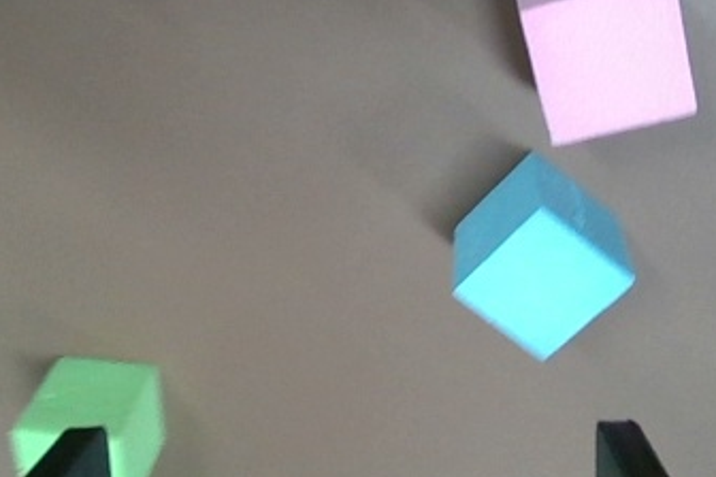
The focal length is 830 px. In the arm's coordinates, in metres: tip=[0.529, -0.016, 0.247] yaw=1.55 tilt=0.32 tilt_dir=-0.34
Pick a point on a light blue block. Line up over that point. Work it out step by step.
Light blue block: at (540, 256)
Spot straight below the gripper: (433, 43)
Gap right in the image: about 0.052 m
Gap up in the image: about -0.080 m
Image right, in the arm's axes = (cos(yaw), sin(yaw)) = (cos(1.55), sin(1.55)) = (0.021, 1.000)
Image up, in the arm's axes = (-sin(yaw), cos(yaw)) = (-1.000, 0.021)
Move = gap right * image right + gap up * image up = 0.052 * (0.021, 1.000) + (-0.080) * (-1.000, 0.021) = (0.081, 0.050) m
Goal = tip + move = (0.529, -0.016) + (0.081, 0.050) = (0.610, 0.034) m
Distance to move = sqrt(0.081^2 + 0.050^2) = 0.095 m
Lined up to begin with (within 0.02 m)? 0.095 >= 0.02, so no
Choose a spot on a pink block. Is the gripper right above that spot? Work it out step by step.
Pink block: at (601, 18)
Spot straight below the gripper: (433, 43)
Gap right in the image: about 0.069 m
Gap up in the image: about 0.031 m
Image right, in the arm's axes = (cos(yaw), sin(yaw)) = (cos(1.55), sin(1.55)) = (0.021, 1.000)
Image up, in the arm's axes = (-sin(yaw), cos(yaw)) = (-1.000, 0.021)
Move = gap right * image right + gap up * image up = 0.069 * (0.021, 1.000) + 0.031 * (-1.000, 0.021) = (-0.030, 0.070) m
Goal = tip + move = (0.529, -0.016) + (-0.030, 0.070) = (0.499, 0.054) m
Distance to move = sqrt((-0.030)^2 + 0.070^2) = 0.076 m
Lined up (within 0.02 m)? 0.076 >= 0.02, so no
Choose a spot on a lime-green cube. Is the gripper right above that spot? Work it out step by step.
Lime-green cube: at (86, 390)
Spot straight below the gripper: (433, 43)
Gap right in the image: about -0.200 m
Gap up in the image: about -0.206 m
Image right, in the arm's axes = (cos(yaw), sin(yaw)) = (cos(1.55), sin(1.55)) = (0.021, 1.000)
Image up, in the arm's axes = (-sin(yaw), cos(yaw)) = (-1.000, 0.021)
Move = gap right * image right + gap up * image up = -0.200 * (0.021, 1.000) + (-0.206) * (-1.000, 0.021) = (0.202, -0.204) m
Goal = tip + move = (0.529, -0.016) + (0.202, -0.204) = (0.731, -0.220) m
Distance to move = sqrt(0.202^2 + (-0.204)^2) = 0.287 m
Lined up (within 0.02 m)? 0.287 >= 0.02, so no
